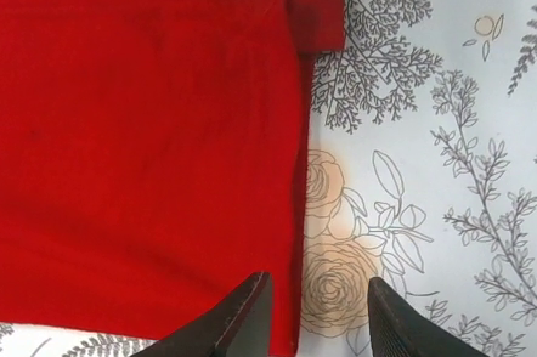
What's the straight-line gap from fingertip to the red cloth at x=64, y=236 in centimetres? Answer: 11.4 cm
